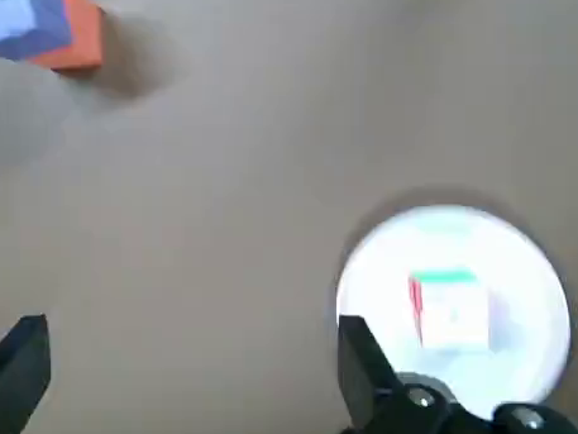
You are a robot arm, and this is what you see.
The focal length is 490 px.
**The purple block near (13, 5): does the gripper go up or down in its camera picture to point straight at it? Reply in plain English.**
In the wrist camera image, pointing straight at the purple block near (13, 5) requires the gripper to move up.

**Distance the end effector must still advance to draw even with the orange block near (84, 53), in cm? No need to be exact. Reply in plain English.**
The axial distance from the jaws to the orange block near (84, 53) is 32 centimeters.

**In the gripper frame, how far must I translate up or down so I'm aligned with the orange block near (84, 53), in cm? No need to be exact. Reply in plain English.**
Measured in the wrist cam image, the orange block near (84, 53)'s vertical distance from the end effector's aim line is 11 centimeters up.

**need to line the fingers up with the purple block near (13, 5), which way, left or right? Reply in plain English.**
For alignment with the purple block near (13, 5), the direction of travel is left.

